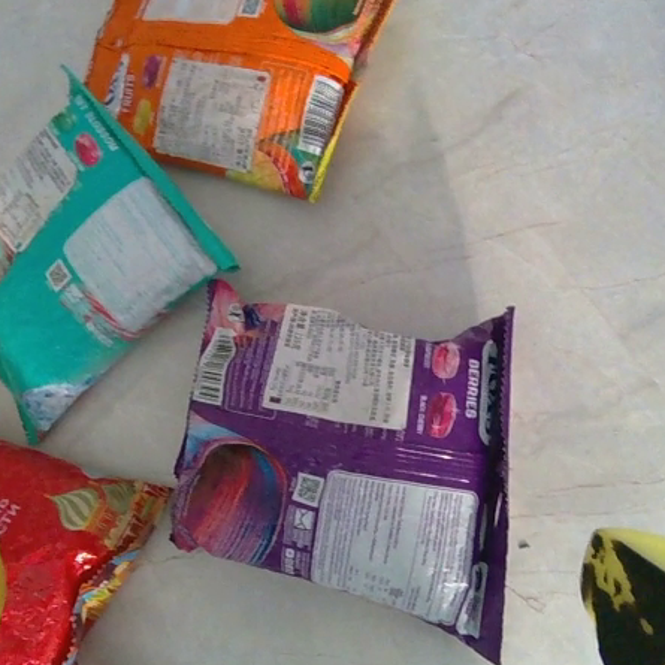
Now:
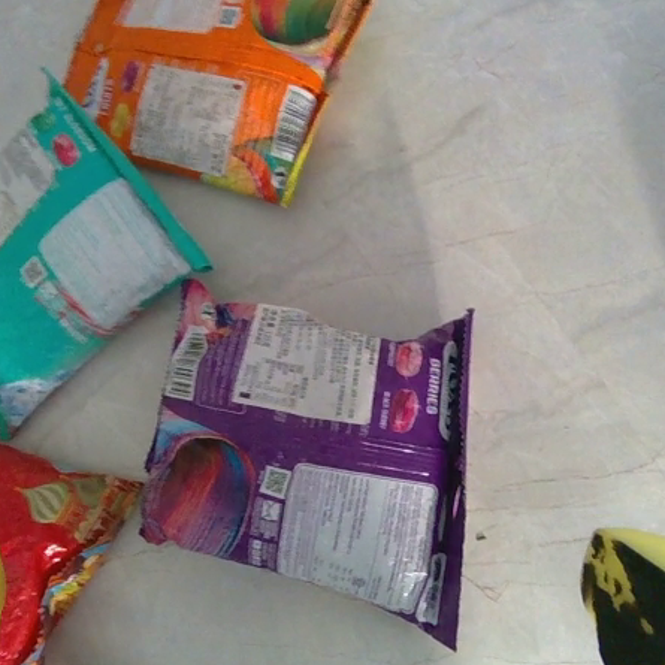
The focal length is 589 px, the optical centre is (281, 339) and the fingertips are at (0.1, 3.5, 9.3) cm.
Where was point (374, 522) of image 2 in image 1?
[411, 531]
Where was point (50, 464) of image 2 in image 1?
[78, 469]
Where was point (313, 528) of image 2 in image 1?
[347, 537]
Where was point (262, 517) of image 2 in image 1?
[295, 526]
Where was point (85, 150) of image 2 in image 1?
[108, 149]
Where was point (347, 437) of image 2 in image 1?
[382, 442]
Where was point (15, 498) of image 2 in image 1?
[45, 505]
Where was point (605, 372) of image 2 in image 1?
[657, 371]
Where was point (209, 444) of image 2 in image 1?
[239, 450]
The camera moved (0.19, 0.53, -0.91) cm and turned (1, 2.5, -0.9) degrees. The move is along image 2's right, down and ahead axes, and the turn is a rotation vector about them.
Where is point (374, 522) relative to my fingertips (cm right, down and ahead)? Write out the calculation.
Same point in image 1: (411, 531)
Lens distortion: small
With the camera's turn undone = (411, 531) rotated by (-1, -2.5, 0.9) degrees = (382, 543)
Shift in y = 543 - 522 = 21 px
Pixels from centre = 543 - 339 = 204 px
Depth = (focal length * move down - pixels from centre * move ahead) / shift = (589 * 0.53 - 204 * (-0.91)) / 21 = (312.17 - (-185.64)) / 21 = 497.81 / 21 = 23.7 cm
Right of the camera = (x - centre x) * depth / focal length = (374 - 281) * 23.7 / 589 = 3.7 cm
Down from the camera = (y - centre y) * depth / focal length = (522 - 339) * 23.7 / 589 = 7.4 cm
Offset = (right, down, depth) - fingertips = (3.7, 7.4, 23.7) - (0.1, 3.5, 9.3) = (3.6, 3.9, 14.4) cm
Between the fingers? no
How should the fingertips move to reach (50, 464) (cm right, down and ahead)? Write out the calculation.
Same point in image 1: (78, 469)
Lens distortion: small
With the camera's turn undone = (78, 469) rotated by (-1, -2.5, 0.9) degrees = (46, 479)
Shift in y = 479 - 464 = 15 px
Pixels from centre = 479 - 339 = 140 px
Depth = (focal length * move down - pixels from centre * move ahead) / shift = (589 * 0.53 - 140 * (-0.91)) / 15 = (312.17 - (-127.4)) / 15 = 439.57 / 15 = 29.3 cm
Right of the camera = (x - centre x) * depth / focal length = (50 - 281) * 29.3 / 589 = -11.5 cm
Down from the camera = (y - centre y) * depth / focal length = (464 - 339) * 29.3 / 589 = 6.2 cm
Offset = (right, down, depth) - fingertips = (-11.5, 6.2, 29.3) - (0.1, 3.5, 9.3) = (-11.6, 2.7, 20.0) cm
Between the fingers? no
